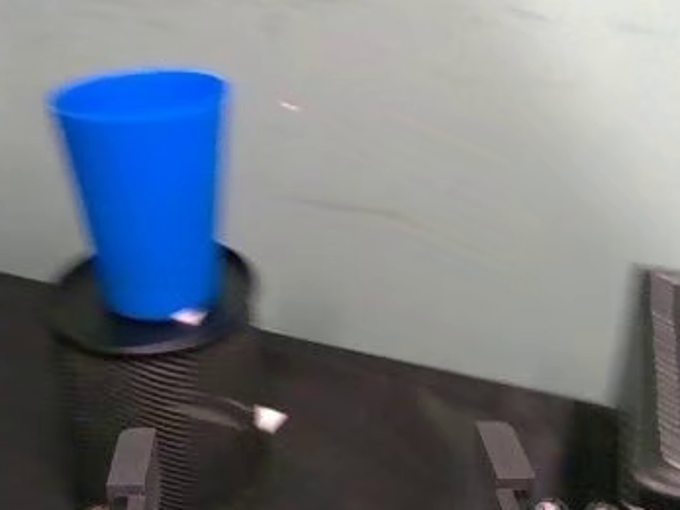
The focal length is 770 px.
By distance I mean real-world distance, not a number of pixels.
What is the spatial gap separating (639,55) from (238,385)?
1.355 feet

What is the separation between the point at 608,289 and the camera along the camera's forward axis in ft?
2.157

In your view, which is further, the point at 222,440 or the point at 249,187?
the point at 249,187

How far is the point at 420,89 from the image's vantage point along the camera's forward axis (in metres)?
0.630

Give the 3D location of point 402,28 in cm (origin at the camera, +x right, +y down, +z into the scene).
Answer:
(4.9, -18.0, 61.0)

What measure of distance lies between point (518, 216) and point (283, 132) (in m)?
0.216

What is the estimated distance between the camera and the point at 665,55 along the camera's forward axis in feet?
1.830

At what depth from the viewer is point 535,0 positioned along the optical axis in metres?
0.568

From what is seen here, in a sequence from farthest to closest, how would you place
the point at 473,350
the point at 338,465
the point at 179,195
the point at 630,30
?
1. the point at 473,350
2. the point at 630,30
3. the point at 338,465
4. the point at 179,195

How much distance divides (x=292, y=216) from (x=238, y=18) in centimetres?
19.1

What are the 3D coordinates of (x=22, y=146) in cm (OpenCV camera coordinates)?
(-35.0, -12.0, 81.5)

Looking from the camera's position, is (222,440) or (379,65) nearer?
(222,440)

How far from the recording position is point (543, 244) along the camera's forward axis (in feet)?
2.158

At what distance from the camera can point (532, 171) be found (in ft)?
2.069

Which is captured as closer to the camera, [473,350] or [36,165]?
[473,350]

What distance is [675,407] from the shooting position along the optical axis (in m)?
0.252

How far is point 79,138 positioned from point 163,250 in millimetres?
49

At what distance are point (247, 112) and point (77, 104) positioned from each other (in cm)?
43.4

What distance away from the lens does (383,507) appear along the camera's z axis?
33.5 cm

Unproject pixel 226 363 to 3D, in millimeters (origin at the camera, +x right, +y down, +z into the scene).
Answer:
(-42, 40, 285)

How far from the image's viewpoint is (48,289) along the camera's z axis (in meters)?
0.481

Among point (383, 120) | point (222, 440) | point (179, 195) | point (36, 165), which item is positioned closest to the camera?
point (179, 195)

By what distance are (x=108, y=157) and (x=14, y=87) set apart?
0.617m
